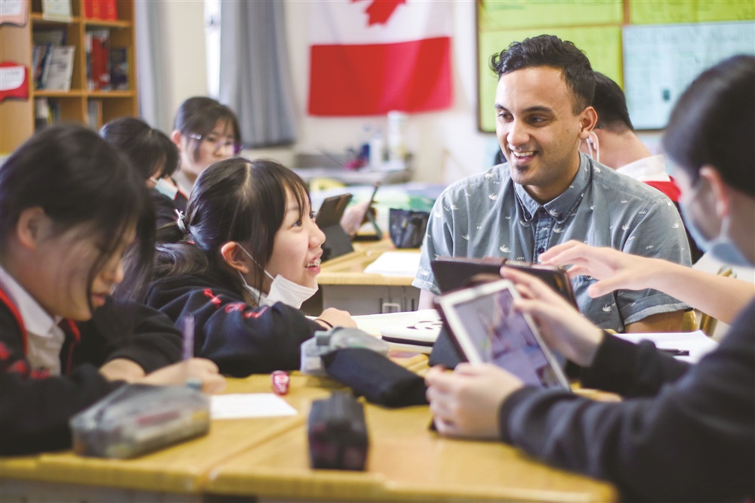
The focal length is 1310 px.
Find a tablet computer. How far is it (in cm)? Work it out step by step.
Pixel: (492, 265)
Endpoints: (430, 266), (571, 282)
Span in the image = √((571 - 430)² + (282 - 266)²) = 142 px
Actual span ≈ 20.9 cm
Distance from the camera = focal length × actual span / span in the image = 1310 × 20.9 / 142 = 192.8 cm
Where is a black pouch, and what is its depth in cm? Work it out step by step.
Pixel: (376, 378)
Endpoints: (322, 356), (426, 399)
Span in the image = √((426 - 322)² + (399 - 356)²) = 113 px
Actual span ≈ 16.5 cm
Distance from the camera = focal length × actual span / span in the image = 1310 × 16.5 / 113 = 191.3 cm
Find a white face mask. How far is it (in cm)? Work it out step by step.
Pixel: (279, 290)
Endpoints: (238, 275), (309, 297)
Span in the image = √((309 - 238)² + (297 - 275)²) = 74 px
Actual span ≈ 13.6 cm
Distance from the camera = focal length × actual span / span in the image = 1310 × 13.6 / 74 = 240.8 cm
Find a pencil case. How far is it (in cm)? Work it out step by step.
Pixel: (140, 421)
Endpoints: (72, 436), (208, 405)
Span in the image = √((208 - 72)² + (436 - 405)²) = 139 px
Actual span ≈ 17.8 cm
Distance from the camera = focal length × actual span / span in the image = 1310 × 17.8 / 139 = 167.8 cm
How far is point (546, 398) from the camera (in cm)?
165.8
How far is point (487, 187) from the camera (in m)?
2.86
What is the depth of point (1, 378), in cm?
171.8
